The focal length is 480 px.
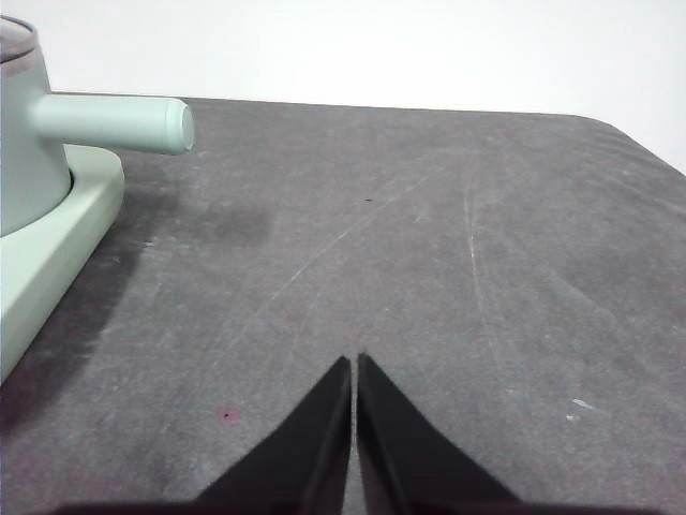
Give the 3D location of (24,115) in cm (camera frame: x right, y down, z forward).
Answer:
(-17.4, -7.5, 25.7)

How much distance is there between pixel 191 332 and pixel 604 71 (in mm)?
679

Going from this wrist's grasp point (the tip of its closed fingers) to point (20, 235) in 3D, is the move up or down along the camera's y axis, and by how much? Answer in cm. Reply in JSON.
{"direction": "up", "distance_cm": 4.1}

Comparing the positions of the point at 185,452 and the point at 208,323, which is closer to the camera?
the point at 185,452

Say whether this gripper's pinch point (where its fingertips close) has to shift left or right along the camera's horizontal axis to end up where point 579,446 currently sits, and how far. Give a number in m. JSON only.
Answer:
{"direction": "right", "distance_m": 0.115}

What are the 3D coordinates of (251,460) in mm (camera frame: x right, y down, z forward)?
(-16, 32, 76)

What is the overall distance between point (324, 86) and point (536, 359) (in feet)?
1.689

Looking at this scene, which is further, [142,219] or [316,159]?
[316,159]

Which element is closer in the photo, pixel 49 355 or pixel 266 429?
pixel 266 429

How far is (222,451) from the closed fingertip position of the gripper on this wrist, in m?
0.137

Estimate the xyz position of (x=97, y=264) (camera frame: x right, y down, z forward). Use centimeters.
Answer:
(-17.9, 0.6, 34.1)

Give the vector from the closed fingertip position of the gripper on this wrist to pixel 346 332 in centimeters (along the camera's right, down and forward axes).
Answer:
(-0.4, 1.8, 18.0)

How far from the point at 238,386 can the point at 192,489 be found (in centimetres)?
5.9

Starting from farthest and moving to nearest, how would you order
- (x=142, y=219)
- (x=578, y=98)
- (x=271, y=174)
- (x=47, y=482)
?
(x=578, y=98) → (x=271, y=174) → (x=142, y=219) → (x=47, y=482)

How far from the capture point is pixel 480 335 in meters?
0.311

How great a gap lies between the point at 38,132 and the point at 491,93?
59.7cm

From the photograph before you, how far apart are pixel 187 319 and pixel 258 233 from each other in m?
0.112

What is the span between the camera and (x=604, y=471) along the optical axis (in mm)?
236

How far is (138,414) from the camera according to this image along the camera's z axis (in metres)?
0.242

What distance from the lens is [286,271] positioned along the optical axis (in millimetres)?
352

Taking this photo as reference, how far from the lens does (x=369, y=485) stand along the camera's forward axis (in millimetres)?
105

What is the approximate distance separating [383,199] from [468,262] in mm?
118

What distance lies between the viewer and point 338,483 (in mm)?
101

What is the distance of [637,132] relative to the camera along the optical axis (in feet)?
2.444

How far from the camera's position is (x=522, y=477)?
9.05 inches

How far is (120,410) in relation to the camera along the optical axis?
9.58 inches

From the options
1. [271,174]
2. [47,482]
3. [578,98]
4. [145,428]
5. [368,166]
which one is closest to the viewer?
[47,482]
